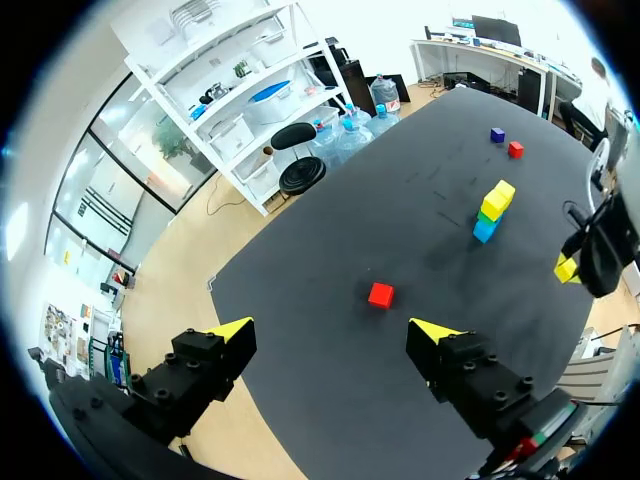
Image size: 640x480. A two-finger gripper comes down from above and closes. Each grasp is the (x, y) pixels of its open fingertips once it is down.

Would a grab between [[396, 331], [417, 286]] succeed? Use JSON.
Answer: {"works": false, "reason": "misses"}

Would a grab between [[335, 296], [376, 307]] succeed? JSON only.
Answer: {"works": false, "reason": "finger_hits_object"}

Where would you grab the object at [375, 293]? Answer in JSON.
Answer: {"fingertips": [[367, 294], [398, 302]]}

